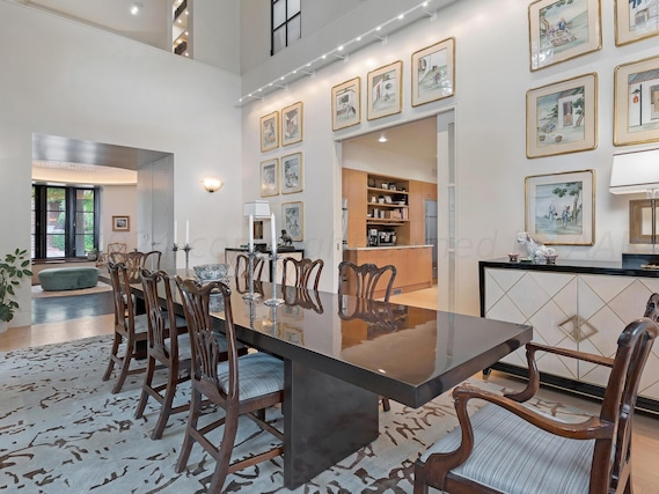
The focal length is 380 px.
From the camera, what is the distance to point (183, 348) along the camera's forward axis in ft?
7.83

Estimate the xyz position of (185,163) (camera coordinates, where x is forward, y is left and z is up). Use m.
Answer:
(6.41, 2.40, 1.40)

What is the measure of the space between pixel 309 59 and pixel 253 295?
4.14 metres

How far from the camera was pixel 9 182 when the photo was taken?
195 inches

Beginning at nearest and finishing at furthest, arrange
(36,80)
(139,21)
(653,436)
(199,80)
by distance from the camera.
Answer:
(653,436) < (36,80) < (199,80) < (139,21)

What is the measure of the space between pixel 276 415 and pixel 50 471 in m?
1.18

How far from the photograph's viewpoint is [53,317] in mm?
5611

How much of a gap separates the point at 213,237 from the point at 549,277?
17.9ft

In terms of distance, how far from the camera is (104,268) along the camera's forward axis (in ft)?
33.8

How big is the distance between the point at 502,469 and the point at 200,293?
1263 millimetres

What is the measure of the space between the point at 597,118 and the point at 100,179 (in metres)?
11.9

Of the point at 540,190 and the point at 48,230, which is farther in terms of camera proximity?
the point at 48,230

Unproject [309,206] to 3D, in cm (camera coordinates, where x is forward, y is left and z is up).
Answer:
(561, 29, 60)

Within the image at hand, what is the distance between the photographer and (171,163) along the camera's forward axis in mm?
6338

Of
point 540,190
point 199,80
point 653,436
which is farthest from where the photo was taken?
point 199,80

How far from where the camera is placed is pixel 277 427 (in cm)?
236

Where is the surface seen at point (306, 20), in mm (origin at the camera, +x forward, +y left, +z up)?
(5616, 338, 3376)

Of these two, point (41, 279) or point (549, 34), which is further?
point (41, 279)

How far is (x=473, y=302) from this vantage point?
3.68 metres

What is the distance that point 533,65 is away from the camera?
3.22 m

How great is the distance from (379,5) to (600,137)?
9.60ft

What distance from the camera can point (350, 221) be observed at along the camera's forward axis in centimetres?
694

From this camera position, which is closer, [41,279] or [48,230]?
[41,279]
